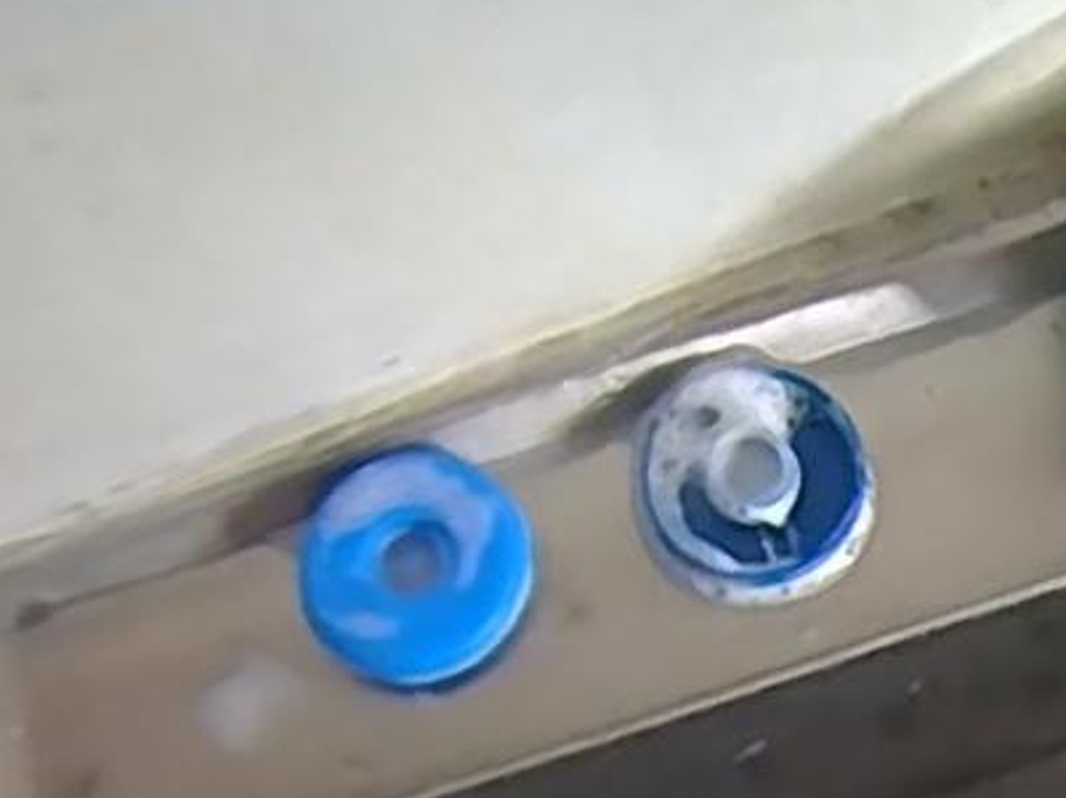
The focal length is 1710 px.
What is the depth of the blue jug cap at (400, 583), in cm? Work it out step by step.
Edge pixels: (418, 445), (418, 692)
True span ≈ 6.2 cm
Span in pixels = 692 − 445 = 247 px
Distance from the camera = focal length × true span ÷ span in pixels = 1710 × 6.2 ÷ 247 = 42.9 cm
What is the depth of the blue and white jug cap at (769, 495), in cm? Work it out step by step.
Edge pixels: (752, 356), (752, 605)
True span ≈ 6.5 cm
Span in pixels = 605 − 356 = 249 px
Distance from the camera = focal length × true span ÷ span in pixels = 1710 × 6.5 ÷ 249 = 44.6 cm
